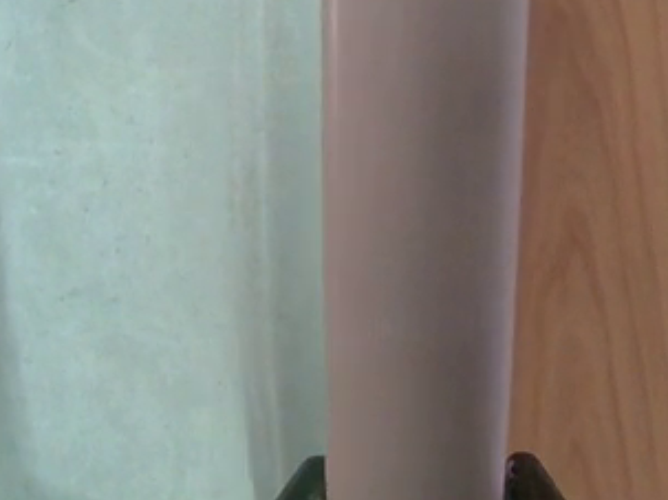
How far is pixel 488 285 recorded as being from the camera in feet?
0.198

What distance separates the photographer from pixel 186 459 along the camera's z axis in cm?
16.1

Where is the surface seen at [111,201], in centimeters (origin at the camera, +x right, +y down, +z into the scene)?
(-3.6, -0.8, 14.4)

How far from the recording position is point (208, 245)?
5.59 inches

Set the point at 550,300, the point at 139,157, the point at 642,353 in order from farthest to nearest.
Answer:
1. the point at 642,353
2. the point at 550,300
3. the point at 139,157

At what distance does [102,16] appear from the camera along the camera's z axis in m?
0.132

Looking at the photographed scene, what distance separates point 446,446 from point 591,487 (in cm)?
23.6

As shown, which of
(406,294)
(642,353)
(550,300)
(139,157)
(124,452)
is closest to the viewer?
(406,294)

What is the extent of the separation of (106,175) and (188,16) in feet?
0.101

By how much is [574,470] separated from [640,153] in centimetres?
10.2

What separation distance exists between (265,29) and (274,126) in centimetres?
1.5

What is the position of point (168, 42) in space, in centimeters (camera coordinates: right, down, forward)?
(-2.5, -3.1, 13.0)

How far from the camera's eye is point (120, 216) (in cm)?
14.4

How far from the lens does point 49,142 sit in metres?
0.144

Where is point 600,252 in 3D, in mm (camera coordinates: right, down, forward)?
(81, 1, 256)

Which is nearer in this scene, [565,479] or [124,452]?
[124,452]

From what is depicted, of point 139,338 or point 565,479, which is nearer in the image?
point 139,338

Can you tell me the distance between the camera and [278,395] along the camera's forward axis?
0.499 ft

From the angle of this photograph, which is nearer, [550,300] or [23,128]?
[23,128]

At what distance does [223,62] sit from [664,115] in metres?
0.172

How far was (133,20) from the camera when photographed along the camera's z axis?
0.131 metres

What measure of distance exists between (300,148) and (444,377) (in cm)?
7.8

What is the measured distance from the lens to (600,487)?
0.914 feet
